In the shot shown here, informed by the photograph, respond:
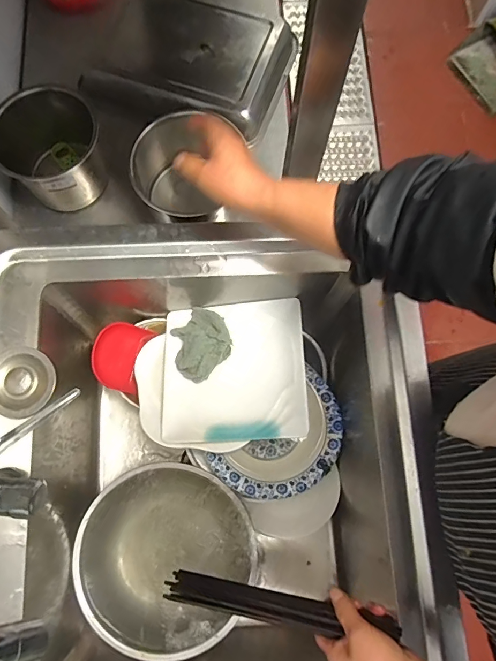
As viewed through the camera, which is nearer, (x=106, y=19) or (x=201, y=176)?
(x=201, y=176)

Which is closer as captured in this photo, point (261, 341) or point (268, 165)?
point (261, 341)

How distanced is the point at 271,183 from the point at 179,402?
0.339 meters

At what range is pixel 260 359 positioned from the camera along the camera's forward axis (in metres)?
0.627

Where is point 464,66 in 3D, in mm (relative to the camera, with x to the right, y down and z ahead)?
(758, -928, 1609)

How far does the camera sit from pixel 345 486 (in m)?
0.627

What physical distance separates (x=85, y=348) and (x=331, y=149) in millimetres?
1233

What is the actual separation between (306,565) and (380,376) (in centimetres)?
36.5

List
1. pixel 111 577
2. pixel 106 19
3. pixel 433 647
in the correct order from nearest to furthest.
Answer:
1. pixel 433 647
2. pixel 111 577
3. pixel 106 19

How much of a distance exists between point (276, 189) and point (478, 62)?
63.67 inches

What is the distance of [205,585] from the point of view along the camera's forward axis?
452 millimetres

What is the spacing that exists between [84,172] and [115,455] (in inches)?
18.81

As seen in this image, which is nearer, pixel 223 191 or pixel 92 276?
pixel 223 191

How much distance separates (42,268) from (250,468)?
400 mm

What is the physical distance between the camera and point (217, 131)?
444 millimetres

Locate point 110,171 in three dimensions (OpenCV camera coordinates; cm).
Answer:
(-24.1, -26.7, 71.8)

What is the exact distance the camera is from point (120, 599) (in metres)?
0.549

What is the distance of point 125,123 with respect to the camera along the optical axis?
77.1cm

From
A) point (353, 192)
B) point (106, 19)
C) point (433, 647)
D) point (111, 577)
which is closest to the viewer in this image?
point (353, 192)

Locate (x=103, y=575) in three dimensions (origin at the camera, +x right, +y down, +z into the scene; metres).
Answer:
(-0.213, 0.359, 0.553)

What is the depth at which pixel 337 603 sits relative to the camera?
400 mm

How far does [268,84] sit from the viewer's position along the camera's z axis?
72.1 cm

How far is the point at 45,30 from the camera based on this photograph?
75.0 cm
